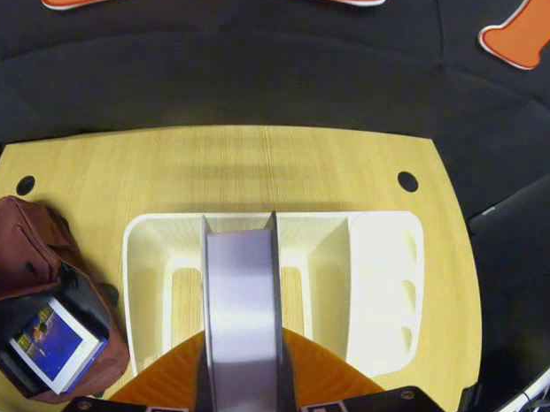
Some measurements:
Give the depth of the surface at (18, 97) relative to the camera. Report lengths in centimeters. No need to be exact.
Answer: 30 centimetres
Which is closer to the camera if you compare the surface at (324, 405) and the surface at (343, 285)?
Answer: The surface at (324, 405)
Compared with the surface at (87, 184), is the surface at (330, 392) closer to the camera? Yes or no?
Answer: Yes
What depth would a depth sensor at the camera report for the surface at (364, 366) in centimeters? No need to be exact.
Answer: 26 centimetres
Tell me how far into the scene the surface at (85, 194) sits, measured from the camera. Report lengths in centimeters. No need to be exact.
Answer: 45 centimetres
